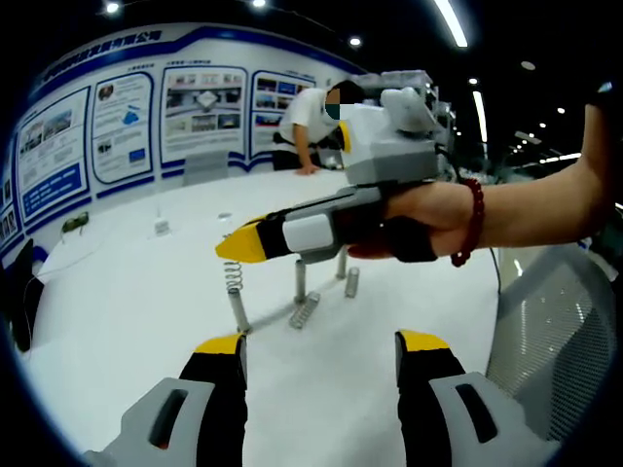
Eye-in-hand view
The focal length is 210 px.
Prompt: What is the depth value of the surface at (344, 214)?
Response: 12.9 cm

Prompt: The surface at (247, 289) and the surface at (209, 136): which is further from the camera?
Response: the surface at (209, 136)

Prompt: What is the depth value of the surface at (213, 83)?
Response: 148.1 cm

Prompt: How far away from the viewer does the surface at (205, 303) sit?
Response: 22.9 cm

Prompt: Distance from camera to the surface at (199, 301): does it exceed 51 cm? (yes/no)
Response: no

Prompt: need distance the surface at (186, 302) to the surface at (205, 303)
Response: 3.1 cm

